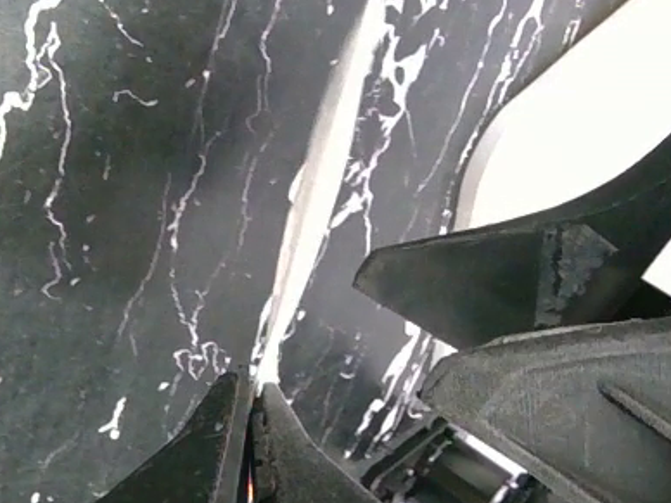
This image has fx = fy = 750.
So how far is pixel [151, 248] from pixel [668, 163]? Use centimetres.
15.4 centimeters

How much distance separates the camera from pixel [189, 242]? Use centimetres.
20.7 centimeters

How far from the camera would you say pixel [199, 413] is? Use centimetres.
11.1 centimeters

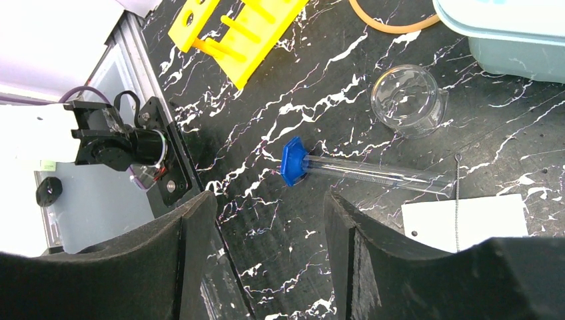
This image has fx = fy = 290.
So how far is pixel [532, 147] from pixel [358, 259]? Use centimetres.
25.1 centimeters

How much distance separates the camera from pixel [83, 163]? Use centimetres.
39.3 centimeters

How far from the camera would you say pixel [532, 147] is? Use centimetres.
24.2 centimeters

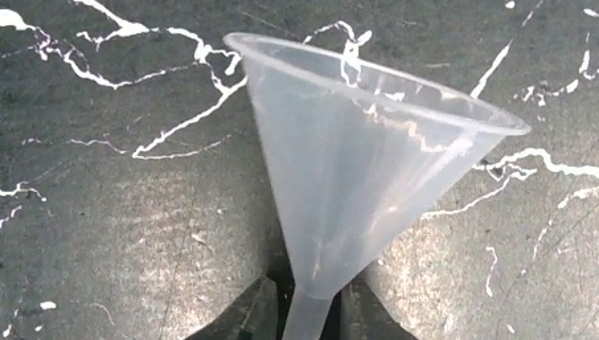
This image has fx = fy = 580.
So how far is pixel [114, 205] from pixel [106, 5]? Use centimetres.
5.1 centimeters

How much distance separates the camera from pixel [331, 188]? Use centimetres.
14.5 centimeters

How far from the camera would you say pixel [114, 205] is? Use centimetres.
15.4 centimeters

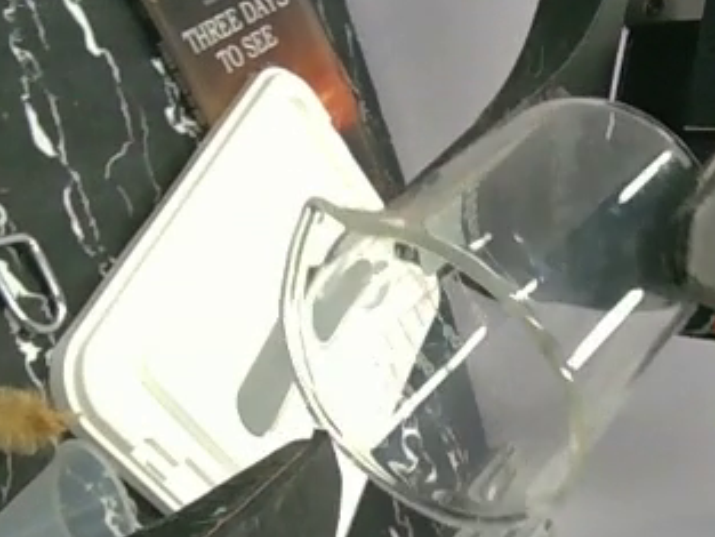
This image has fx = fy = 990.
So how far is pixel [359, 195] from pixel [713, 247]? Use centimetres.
54.7 centimeters

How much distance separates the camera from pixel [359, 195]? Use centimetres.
70.7 centimeters

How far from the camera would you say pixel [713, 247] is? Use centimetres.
16.5 centimeters

